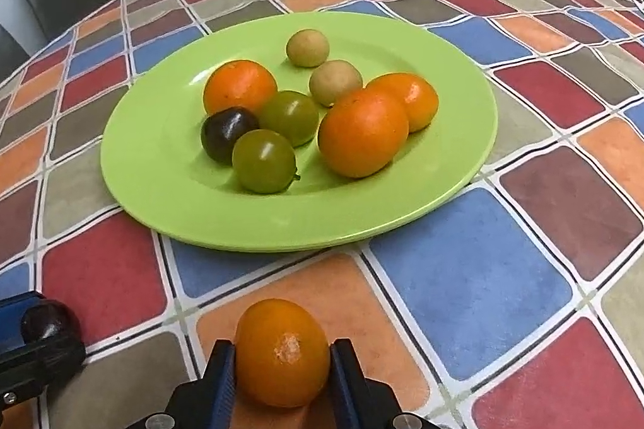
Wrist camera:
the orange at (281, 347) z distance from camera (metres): 0.106
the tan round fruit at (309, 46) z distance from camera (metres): 0.219
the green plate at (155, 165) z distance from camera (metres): 0.186
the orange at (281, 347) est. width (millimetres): 27
